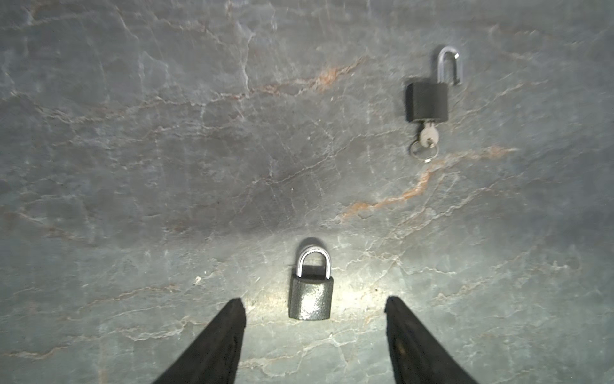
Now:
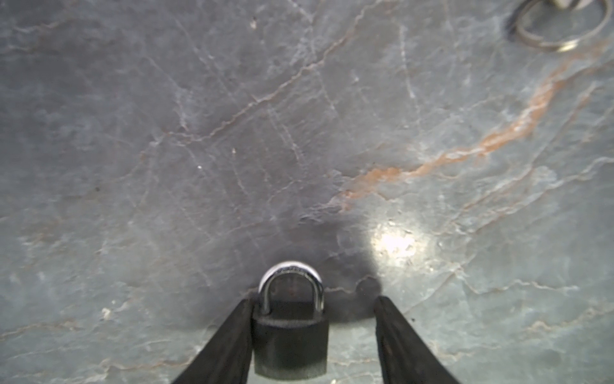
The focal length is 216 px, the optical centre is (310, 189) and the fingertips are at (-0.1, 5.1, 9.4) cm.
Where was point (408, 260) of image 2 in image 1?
[373, 252]
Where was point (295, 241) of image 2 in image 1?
[316, 238]
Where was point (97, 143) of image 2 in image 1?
[225, 179]
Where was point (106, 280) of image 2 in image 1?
[205, 257]
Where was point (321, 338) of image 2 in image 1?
[329, 292]
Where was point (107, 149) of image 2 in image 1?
[230, 182]
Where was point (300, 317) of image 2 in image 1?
[319, 279]
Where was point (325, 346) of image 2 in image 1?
[330, 299]
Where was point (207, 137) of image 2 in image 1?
[280, 181]
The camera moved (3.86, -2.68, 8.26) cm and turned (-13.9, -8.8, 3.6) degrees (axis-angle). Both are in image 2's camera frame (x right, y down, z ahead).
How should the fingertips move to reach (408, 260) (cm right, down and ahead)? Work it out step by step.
In image 1: (373, 252)
Lens distortion: small
With the camera's turn undone = (373, 252) rotated by (13.9, 8.8, -3.6) degrees = (410, 195)
Shift in y = 195 - 260 = -65 px
Pixels from centre = 195 - 189 = 6 px
Depth = (focal length · move down - pixels from centre · move ahead) / shift = (216 · (-2.68) - 6 · 8.26) / (-65) = (-578.88 - 49.56) / (-65) = -628.44 / (-65) = 9.7 cm
Right of the camera ≈ 4.4 cm
Down from the camera ≈ 3.0 cm
Offset = (right, down, depth) - fingertips = (4.4, 3.0, 9.7) - (-0.1, 5.1, 9.4) = (4.5, -2.1, 0.3) cm
Between the fingers? maybe
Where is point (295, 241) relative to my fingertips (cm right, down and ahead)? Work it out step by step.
In image 1: (316, 238)
Lens distortion: small
With the camera's turn undone = (316, 238) rotated by (13.9, 8.8, -3.6) degrees = (351, 184)
Shift in y = 184 - 241 = -57 px
Pixels from centre = 184 - 189 = -5 px
Depth = (focal length · move down - pixels from centre · move ahead) / shift = (216 · (-2.68) - (-5) · 8.26) / (-57) = (-578.88 - (-41.3)) / (-57) = -537.58 / (-57) = 9.4 cm
Right of the camera = (x - centre x) · depth / focal length = (295 - 310) · 9.4 / 216 = -0.7 cm
Down from the camera = (y - centre y) · depth / focal length = (241 - 189) · 9.4 / 216 = 2.3 cm
Offset = (right, down, depth) - fingertips = (-0.7, 2.3, 9.4) - (-0.1, 5.1, 9.4) = (-0.6, -2.8, 0.0) cm
Between the fingers? no
